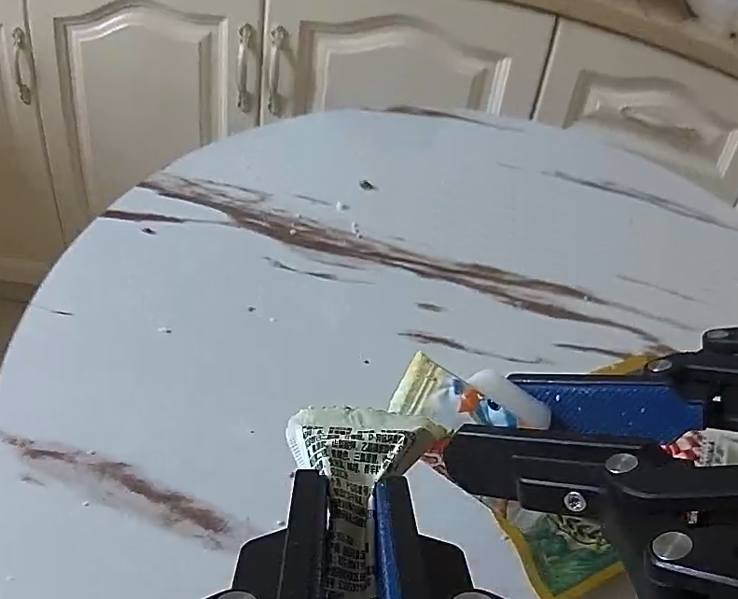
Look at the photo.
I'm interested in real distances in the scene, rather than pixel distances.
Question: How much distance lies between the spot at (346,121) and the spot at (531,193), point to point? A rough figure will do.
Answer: 14 cm

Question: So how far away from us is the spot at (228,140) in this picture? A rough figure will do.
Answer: 38 cm

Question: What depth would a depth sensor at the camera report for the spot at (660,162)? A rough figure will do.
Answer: 79 cm

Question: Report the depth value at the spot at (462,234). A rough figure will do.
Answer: 33 cm

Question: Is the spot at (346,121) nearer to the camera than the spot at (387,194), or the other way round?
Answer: The spot at (387,194)

